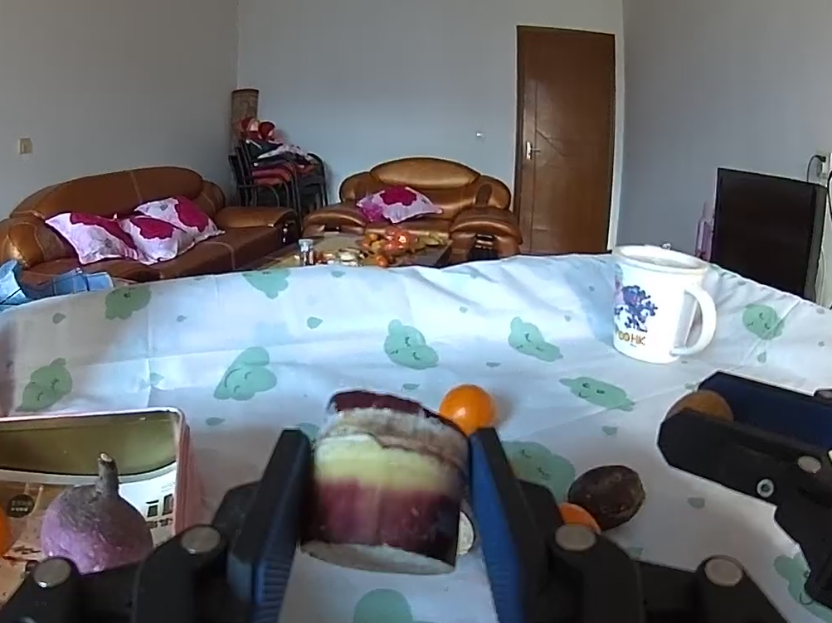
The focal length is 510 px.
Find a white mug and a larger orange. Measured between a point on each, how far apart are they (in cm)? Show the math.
White mug: at (658, 284), depth: about 41.2 cm
Larger orange: at (469, 404), depth: about 31.6 cm
Gap in the image plane: about 21.0 cm
Depth gap = 41.2 - 31.6 = 9.6 cm
Straight-line distance = sqrt(gap in the image plane^2 + depth gap^2) = sqrt(21.0^2 + 9.6^2) = 23.1 cm
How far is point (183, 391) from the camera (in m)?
0.38
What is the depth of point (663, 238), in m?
3.21
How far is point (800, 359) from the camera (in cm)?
37.1
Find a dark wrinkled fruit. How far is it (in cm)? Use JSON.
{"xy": [611, 494], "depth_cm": 22.7}
